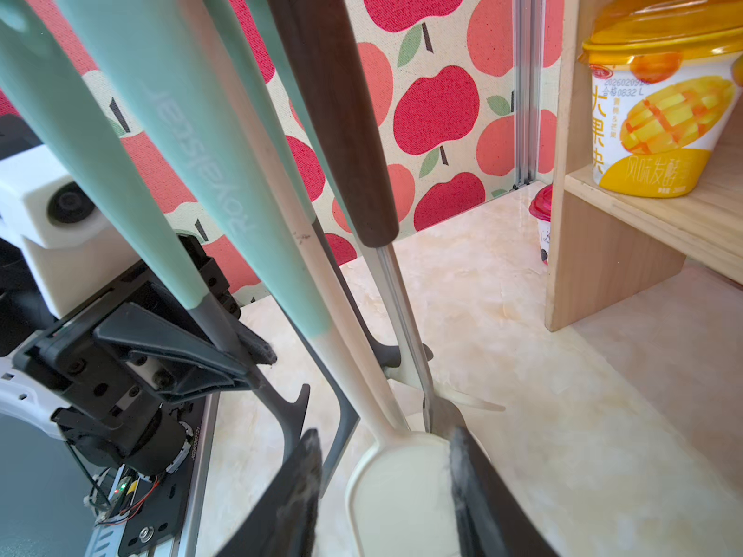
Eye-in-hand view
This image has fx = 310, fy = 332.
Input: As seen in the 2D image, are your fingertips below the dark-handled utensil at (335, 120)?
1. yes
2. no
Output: 1
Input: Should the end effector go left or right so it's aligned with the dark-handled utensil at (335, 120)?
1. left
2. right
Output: 1
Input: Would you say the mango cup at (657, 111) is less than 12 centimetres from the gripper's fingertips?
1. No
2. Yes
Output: 1
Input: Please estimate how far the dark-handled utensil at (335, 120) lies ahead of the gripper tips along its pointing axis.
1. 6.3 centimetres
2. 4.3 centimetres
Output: 2
